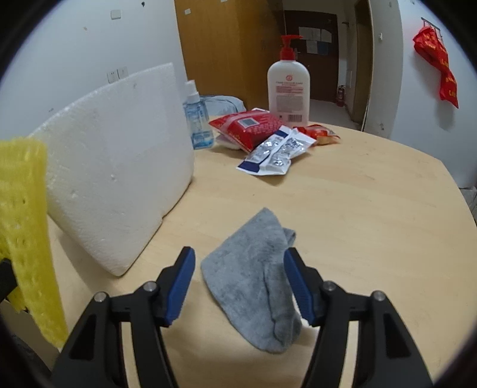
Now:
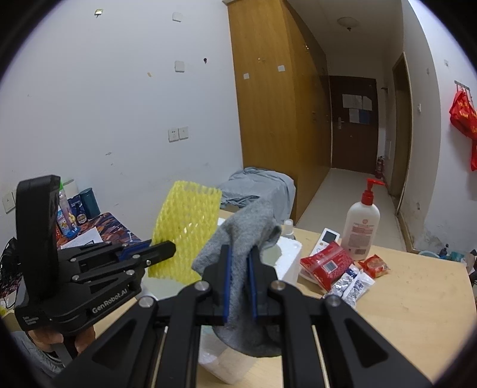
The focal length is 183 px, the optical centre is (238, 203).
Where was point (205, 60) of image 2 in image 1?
[142, 3]
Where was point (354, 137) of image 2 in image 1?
[312, 67]
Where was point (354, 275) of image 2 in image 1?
[286, 135]
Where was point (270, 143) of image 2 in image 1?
[216, 69]
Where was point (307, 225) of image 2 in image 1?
hidden
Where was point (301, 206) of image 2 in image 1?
hidden
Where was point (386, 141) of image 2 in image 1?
[346, 71]
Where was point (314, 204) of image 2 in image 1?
hidden
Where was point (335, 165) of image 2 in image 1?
hidden
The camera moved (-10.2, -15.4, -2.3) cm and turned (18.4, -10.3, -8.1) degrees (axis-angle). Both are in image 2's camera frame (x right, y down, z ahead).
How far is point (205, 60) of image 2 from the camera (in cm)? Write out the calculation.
Same point in image 1: (142, 3)
Lens distortion: too large to triangulate
Depth by eye ≈ 116.8 cm
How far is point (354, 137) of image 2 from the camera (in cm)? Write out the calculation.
Same point in image 1: (312, 67)
Lens distortion: too large to triangulate
Depth by eye ≈ 307.0 cm
